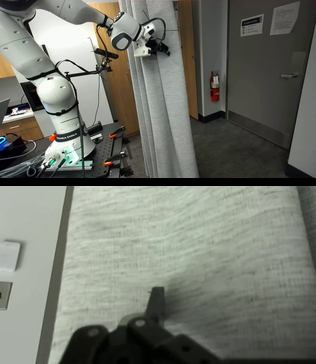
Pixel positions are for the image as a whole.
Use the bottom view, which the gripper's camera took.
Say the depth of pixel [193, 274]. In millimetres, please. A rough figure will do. 155
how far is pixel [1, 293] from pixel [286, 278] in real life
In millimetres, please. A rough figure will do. 1249
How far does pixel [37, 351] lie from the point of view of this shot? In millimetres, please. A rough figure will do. 1162
